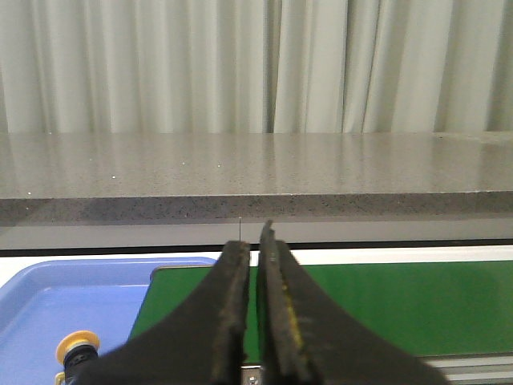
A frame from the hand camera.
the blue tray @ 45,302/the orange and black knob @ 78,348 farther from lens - The blue tray.
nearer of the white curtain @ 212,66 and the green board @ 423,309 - The green board.
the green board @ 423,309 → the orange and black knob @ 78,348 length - 0.319 m.
